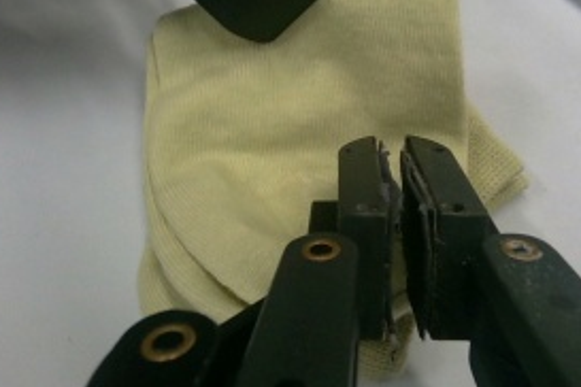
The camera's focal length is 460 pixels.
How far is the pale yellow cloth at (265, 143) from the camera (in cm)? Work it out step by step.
Physical size ≈ 7.6 cm
Edge pixels: (148, 184), (460, 77)
Size in pixels = √((460 - 148)² + (184 - 77)²) = 330 px
Distance = focal length · physical size / size in pixels = 460 · 7.6 / 330 = 10.6 cm
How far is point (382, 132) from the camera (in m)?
0.106
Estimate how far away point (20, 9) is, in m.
0.178
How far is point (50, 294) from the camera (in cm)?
12.2
